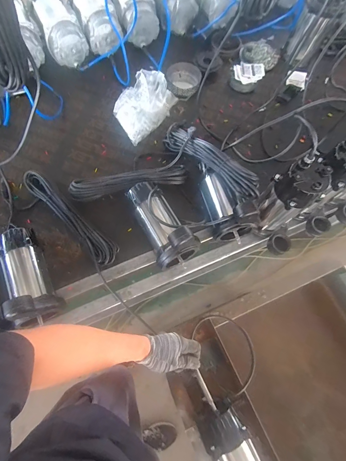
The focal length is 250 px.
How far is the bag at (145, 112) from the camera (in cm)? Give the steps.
Endpoints: (121, 126), (166, 80)
Actual size ≈ 21.1 cm
Size in the image = √((166 − 121)² + (126 − 80)²) = 64 px
Depth = focal length × actual size ÷ size in the image = 250 × 21.1 ÷ 64 = 82.4 cm
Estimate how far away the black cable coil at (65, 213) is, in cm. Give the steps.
Endpoints: (25, 173), (114, 261)
Actual size ≈ 36.1 cm
Size in the image = √((114 − 25)² + (261 − 173)²) = 125 px
Depth = focal length × actual size ÷ size in the image = 250 × 36.1 ÷ 125 = 72.2 cm
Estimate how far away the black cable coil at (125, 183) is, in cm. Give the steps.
Endpoints: (69, 192), (186, 173)
Actual size ≈ 35.3 cm
Size in the image = √((186 − 69)² + (192 − 173)²) = 119 px
Depth = focal length × actual size ÷ size in the image = 250 × 35.3 ÷ 119 = 74.2 cm
